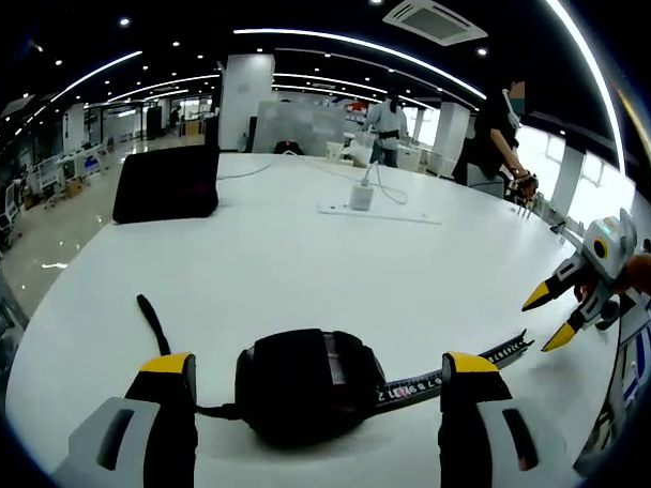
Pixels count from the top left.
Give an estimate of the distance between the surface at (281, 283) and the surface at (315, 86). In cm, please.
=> Approximately 684.0 cm
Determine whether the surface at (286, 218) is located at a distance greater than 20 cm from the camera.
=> Yes
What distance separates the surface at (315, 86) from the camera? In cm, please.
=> Approximately 533.3 cm
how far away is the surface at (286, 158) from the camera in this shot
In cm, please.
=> Approximately 86.7 cm
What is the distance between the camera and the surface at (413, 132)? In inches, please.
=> Approximately 221.2 in
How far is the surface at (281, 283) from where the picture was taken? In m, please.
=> Approximately 0.265 m
